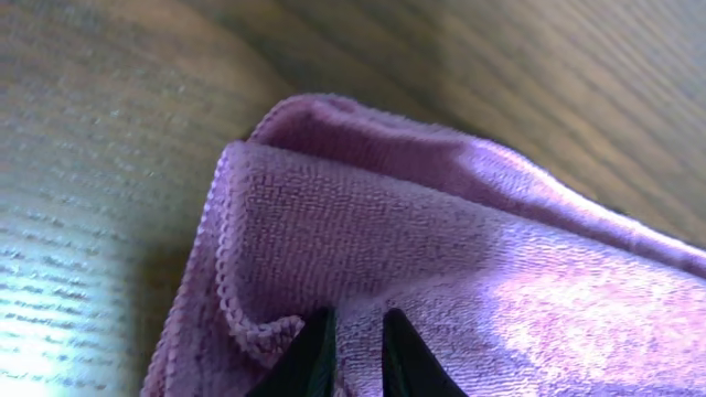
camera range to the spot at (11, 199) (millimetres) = 78
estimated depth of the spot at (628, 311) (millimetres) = 146
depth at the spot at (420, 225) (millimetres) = 100
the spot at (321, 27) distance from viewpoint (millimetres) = 106
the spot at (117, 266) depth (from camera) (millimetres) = 86
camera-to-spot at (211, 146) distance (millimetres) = 94
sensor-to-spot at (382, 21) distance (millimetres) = 114
